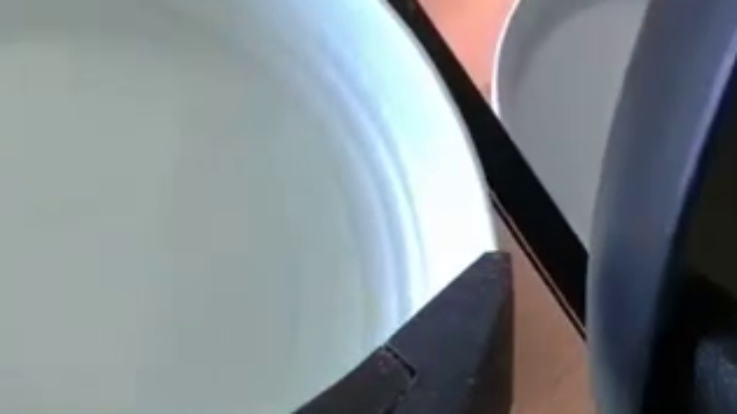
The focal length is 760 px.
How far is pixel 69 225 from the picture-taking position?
17.6 cm

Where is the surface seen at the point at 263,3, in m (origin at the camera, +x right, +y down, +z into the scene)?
(-0.023, -0.045, 0.173)

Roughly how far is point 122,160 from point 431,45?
7.3 cm

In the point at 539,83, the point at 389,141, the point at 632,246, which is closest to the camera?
the point at 632,246

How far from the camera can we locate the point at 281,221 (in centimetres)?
17.7

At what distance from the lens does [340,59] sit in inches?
6.74

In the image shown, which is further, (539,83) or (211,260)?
(539,83)

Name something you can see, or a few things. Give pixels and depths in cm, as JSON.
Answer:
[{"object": "pale green plate", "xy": [69, 174], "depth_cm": 17.7}]

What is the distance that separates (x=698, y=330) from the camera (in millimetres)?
76

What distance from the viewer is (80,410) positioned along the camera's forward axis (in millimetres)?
171

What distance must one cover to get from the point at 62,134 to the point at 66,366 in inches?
1.92

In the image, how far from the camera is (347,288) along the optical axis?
17.3 centimetres

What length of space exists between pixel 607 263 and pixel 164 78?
125 millimetres

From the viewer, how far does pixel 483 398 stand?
0.233 ft

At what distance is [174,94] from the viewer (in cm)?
18.0

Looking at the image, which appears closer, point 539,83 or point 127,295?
point 127,295

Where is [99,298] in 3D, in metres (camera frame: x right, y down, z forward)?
(-0.055, 0.019, 0.174)
